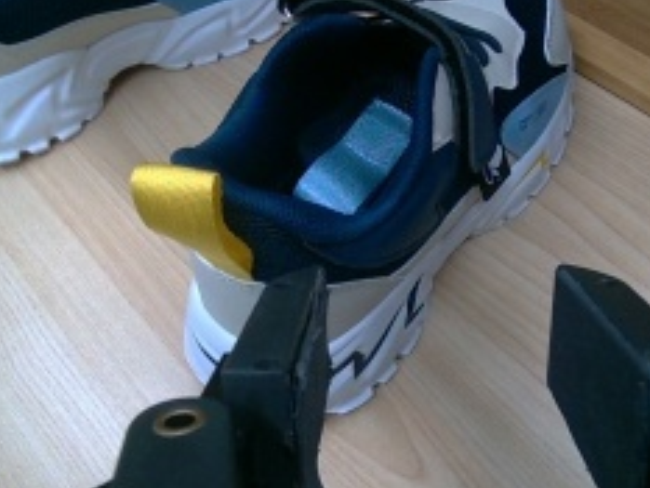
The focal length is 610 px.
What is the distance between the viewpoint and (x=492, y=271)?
9.45 inches

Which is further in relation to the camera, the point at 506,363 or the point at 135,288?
the point at 135,288

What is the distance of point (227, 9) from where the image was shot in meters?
0.312

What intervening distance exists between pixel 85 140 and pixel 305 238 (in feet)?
0.647

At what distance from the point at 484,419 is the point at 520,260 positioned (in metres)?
0.067

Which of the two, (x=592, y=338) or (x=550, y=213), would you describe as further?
(x=550, y=213)

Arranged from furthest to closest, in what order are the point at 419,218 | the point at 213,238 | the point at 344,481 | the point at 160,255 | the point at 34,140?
1. the point at 34,140
2. the point at 160,255
3. the point at 344,481
4. the point at 419,218
5. the point at 213,238

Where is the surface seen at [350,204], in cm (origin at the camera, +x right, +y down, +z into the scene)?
(0.9, -1.2, 19.4)

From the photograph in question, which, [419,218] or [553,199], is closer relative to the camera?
[419,218]

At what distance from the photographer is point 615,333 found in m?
0.076

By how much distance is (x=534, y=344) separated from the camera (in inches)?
8.74

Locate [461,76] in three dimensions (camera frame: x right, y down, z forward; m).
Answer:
(0.041, -0.050, 0.180)

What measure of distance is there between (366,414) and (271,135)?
10.5 cm

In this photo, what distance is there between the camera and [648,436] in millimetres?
69

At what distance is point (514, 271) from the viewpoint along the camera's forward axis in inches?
9.38

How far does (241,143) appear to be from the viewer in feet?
0.640

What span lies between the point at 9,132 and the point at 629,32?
298 millimetres

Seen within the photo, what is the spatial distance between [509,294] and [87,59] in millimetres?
221

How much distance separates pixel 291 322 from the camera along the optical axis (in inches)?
3.39

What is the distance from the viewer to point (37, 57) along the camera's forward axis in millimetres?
287

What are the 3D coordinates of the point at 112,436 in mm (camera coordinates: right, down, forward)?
(-79, 73, 234)

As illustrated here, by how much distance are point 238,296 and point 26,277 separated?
14.3 centimetres

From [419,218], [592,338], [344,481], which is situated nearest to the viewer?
[592,338]
